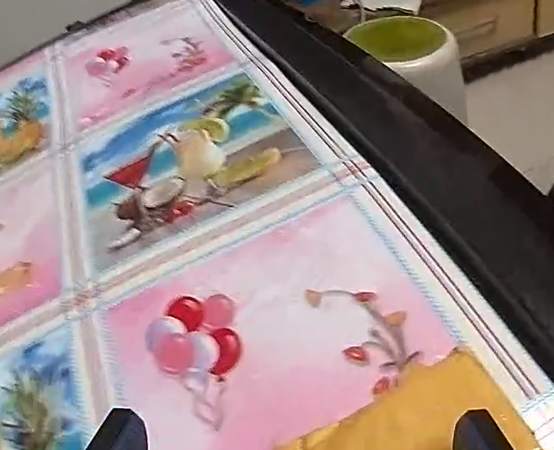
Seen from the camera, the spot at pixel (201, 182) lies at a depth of 27.3 cm.
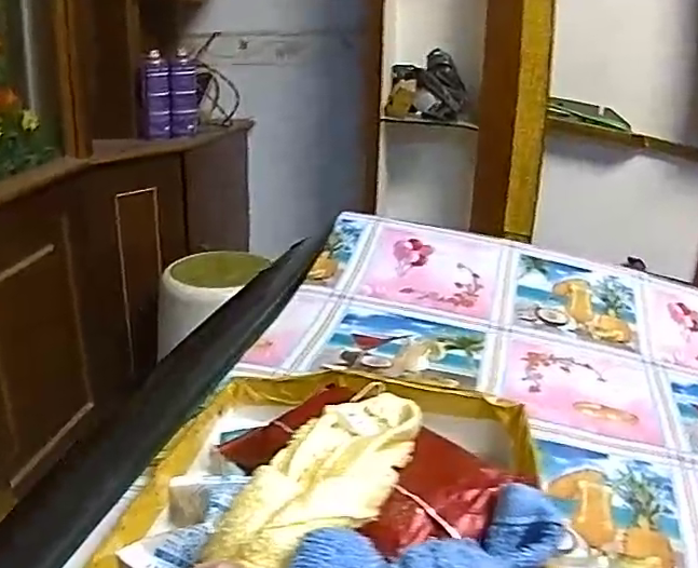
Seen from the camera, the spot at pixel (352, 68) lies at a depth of 173.5 cm.
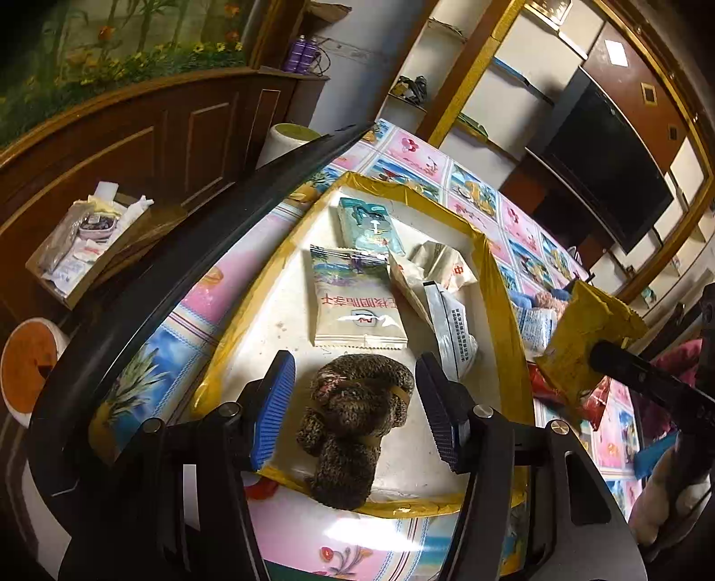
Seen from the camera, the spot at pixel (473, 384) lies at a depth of 19.9 cm.
